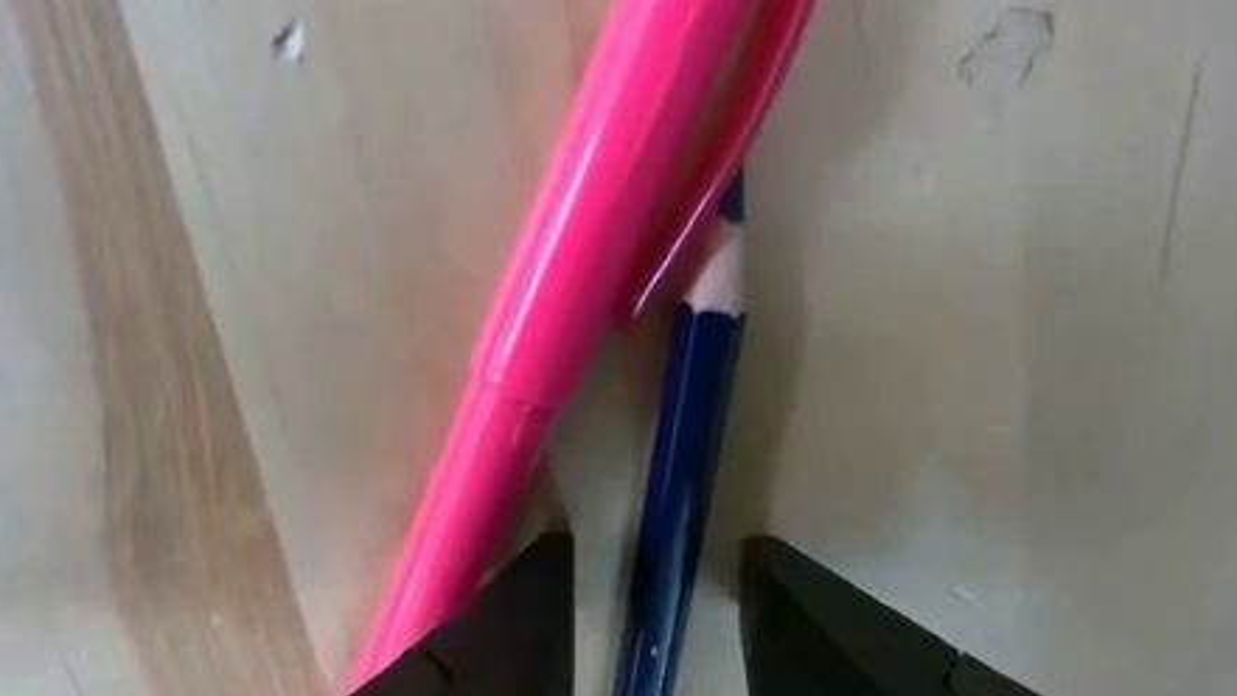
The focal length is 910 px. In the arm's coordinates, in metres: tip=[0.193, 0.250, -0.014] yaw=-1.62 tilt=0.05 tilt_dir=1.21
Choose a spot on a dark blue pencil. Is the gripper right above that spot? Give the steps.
Dark blue pencil: pixel (666, 543)
Going straight down, the gripper lands at: (673, 582)
Error right in the image ≈ -0.001 m
Error up in the image ≈ 0.008 m
Image right, in the arm's axes = (cos(yaw), sin(yaw)) = (cos(-1.62), sin(-1.62)) = (-0.049, -0.999)
Image up, in the arm's axes = (-sin(yaw), cos(yaw)) = (0.999, -0.049)
Move = error right × image right + error up × image up = -0.001 × (-0.049, -0.999) + 0.008 × (0.999, -0.049) = (0.008, 0.001) m
Goal = tip + move = (0.193, 0.250) + (0.008, 0.001) = (0.201, 0.251) m
Distance to move = √(0.008² + 0.001²) = 0.008 m
Lined up (within 0.02 m)? 0.008 < 0.02, so yes
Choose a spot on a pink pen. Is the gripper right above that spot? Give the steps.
Pink pen: pixel (590, 248)
Going straight down, the gripper lands at: (673, 582)
Error right in the image ≈ -0.010 m
Error up in the image ≈ 0.041 m
Image right, in the arm's axes = (cos(yaw), sin(yaw)) = (cos(-1.62), sin(-1.62)) = (-0.049, -0.999)
Image up, in the arm's axes = (-sin(yaw), cos(yaw)) = (0.999, -0.049)
Move = error right × image right + error up × image up = -0.010 × (-0.049, -0.999) + 0.041 × (0.999, -0.049) = (0.041, 0.008) m
Goal = tip + move = (0.193, 0.250) + (0.041, 0.008) = (0.234, 0.258) m
Distance to move = √(0.041² + 0.008²) = 0.042 m
Lined up (within 0.02 m)? 0.042 ≥ 0.02, so no
